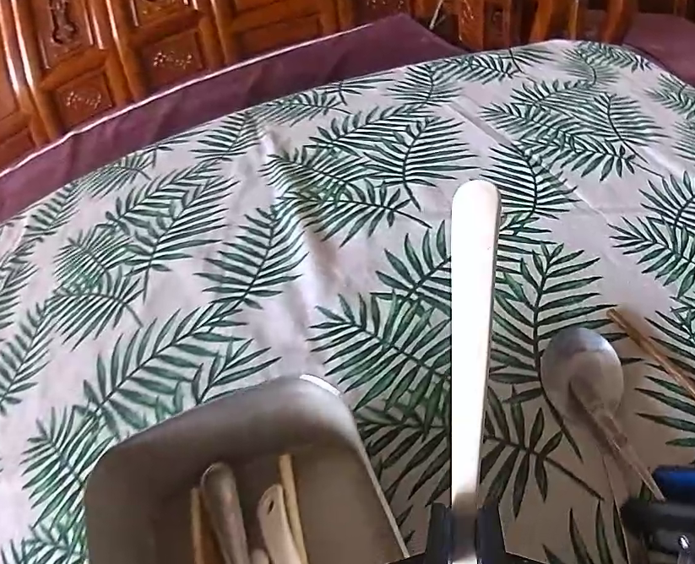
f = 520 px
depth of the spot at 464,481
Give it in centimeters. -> Roughly 11.1 centimeters from the viewpoint.
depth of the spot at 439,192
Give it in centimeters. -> Roughly 38.0 centimeters from the viewpoint.
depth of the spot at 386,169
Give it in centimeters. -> Roughly 41.5 centimeters from the viewpoint.
